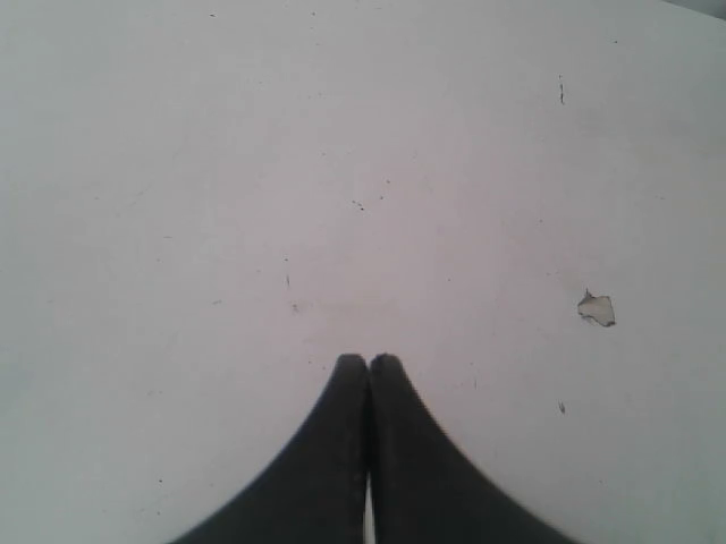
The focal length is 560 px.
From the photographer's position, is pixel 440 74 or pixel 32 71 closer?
pixel 32 71

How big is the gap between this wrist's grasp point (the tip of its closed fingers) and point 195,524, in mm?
122

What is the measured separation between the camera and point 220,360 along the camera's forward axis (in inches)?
9.57

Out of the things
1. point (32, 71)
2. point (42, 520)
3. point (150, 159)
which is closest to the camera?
point (42, 520)

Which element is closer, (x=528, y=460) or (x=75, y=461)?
(x=75, y=461)

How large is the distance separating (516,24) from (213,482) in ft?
1.535

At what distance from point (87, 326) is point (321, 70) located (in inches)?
9.73

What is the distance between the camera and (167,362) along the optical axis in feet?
0.781

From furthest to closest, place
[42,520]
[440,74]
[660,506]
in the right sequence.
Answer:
[440,74], [660,506], [42,520]

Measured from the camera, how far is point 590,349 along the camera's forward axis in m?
0.288

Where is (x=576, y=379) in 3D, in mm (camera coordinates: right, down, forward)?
(105, 65, 274)

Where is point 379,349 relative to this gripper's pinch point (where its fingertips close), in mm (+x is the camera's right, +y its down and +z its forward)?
(7, 16, 142)

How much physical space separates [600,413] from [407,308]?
10.2 centimetres

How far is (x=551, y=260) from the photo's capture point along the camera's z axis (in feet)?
1.067

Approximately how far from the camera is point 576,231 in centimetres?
34.6

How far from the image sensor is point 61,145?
30.7 cm

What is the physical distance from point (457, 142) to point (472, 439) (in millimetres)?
210

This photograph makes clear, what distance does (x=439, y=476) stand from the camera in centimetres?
7.3

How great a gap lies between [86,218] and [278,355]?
12.0 cm

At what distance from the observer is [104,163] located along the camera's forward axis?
1.000 feet

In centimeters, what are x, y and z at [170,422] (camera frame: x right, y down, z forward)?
(-7.6, 6.9, 22.2)

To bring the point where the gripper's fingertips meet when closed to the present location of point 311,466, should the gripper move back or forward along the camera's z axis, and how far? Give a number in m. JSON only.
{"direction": "back", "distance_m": 0.044}

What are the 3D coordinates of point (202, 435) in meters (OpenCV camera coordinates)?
(-0.063, 0.075, 0.222)

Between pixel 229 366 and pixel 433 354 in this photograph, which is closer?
pixel 229 366

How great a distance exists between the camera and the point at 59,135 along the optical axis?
312mm

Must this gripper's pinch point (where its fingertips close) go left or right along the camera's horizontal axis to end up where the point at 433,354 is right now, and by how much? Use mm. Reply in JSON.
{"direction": "right", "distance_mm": 33}

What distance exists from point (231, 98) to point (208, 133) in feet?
0.133
